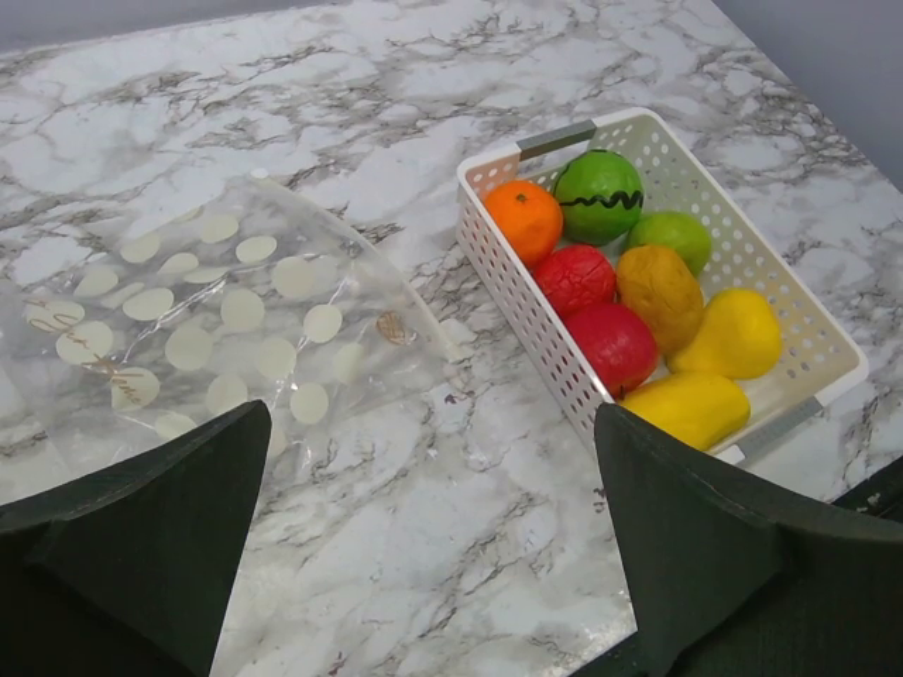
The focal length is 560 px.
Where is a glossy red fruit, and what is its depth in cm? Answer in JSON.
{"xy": [574, 275], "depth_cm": 43.4}
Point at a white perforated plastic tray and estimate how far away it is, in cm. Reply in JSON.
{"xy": [823, 363], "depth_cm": 43.6}
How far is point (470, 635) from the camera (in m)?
0.37
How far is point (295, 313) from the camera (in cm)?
39.9
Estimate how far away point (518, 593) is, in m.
0.39
